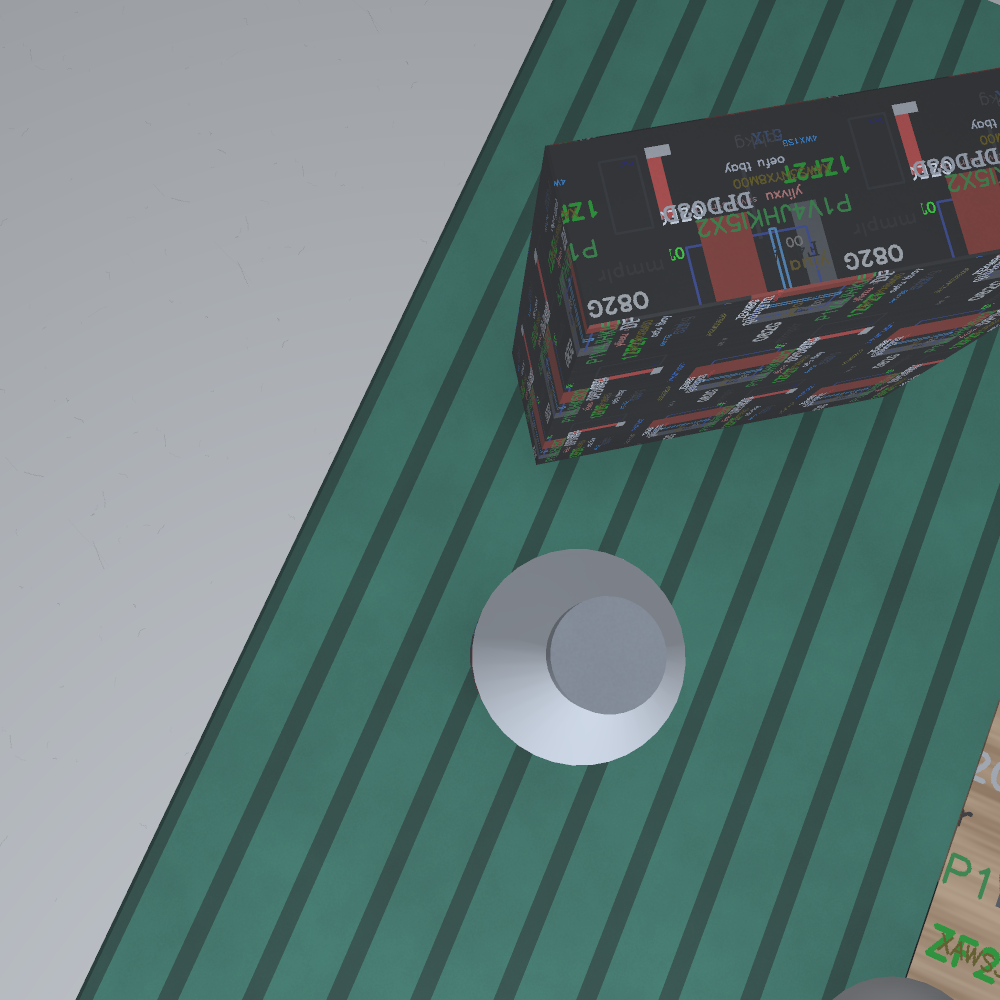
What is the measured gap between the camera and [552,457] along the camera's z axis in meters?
0.45

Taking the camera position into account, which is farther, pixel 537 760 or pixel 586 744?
pixel 537 760

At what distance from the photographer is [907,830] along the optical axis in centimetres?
43.5

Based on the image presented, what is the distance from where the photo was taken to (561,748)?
0.29 metres

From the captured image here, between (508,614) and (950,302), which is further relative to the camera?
(950,302)

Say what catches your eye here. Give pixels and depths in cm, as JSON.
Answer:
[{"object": "bottle", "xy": [581, 657], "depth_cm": 24.1}]

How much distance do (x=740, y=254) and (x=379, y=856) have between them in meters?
0.30

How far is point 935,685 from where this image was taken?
0.45m

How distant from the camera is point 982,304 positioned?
0.33 metres

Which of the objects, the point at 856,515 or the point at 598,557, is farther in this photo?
the point at 856,515

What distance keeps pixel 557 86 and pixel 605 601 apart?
34.4 centimetres

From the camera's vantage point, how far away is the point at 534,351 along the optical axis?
0.38 m

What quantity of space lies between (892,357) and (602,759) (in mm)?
209

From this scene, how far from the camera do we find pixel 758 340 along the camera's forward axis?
0.32 meters

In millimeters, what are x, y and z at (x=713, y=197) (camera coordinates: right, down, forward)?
(62, -88, 274)

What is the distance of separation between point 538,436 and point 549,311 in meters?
0.10

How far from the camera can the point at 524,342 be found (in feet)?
1.34

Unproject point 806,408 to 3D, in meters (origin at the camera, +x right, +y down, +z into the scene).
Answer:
(0.148, -0.044, 0.456)
